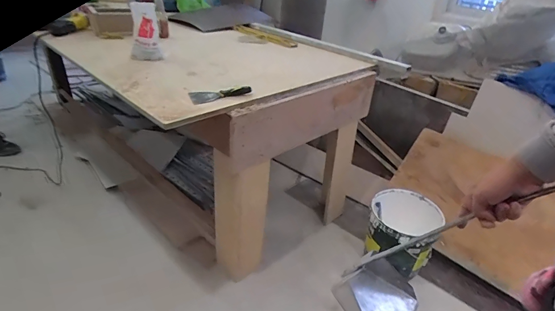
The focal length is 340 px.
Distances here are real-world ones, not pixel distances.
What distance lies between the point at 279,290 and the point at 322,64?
101.0 centimetres

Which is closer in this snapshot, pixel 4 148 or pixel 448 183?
pixel 448 183

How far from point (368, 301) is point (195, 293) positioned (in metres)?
0.842

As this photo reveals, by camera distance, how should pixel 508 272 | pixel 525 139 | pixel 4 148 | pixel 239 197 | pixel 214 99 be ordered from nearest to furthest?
pixel 214 99 → pixel 239 197 → pixel 508 272 → pixel 525 139 → pixel 4 148

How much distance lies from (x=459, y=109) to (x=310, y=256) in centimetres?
112.4

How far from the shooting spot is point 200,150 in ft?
7.361

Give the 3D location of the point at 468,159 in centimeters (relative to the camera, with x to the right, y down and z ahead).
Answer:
(97.4, 2.2, 174.4)

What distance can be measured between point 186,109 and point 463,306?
139.1cm

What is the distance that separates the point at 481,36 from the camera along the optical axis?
1801mm

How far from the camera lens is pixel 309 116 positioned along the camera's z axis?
126.3 cm

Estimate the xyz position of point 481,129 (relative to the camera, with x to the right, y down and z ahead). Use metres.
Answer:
(1.046, -0.133, 1.753)

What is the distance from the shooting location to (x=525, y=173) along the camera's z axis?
542 mm

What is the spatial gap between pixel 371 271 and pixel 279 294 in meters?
0.637

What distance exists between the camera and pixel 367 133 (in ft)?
6.693

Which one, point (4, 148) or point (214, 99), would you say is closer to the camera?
point (214, 99)

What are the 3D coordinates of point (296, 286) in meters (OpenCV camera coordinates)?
(0.081, 0.559, 1.458)

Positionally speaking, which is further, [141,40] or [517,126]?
[517,126]

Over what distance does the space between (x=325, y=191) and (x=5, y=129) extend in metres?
2.033

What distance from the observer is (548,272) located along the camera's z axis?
2.118 feet

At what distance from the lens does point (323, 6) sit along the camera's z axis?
2.430 m

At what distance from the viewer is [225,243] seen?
134.6 centimetres

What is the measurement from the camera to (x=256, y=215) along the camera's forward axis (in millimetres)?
1419

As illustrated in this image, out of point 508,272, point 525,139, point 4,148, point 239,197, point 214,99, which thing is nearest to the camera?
point 214,99
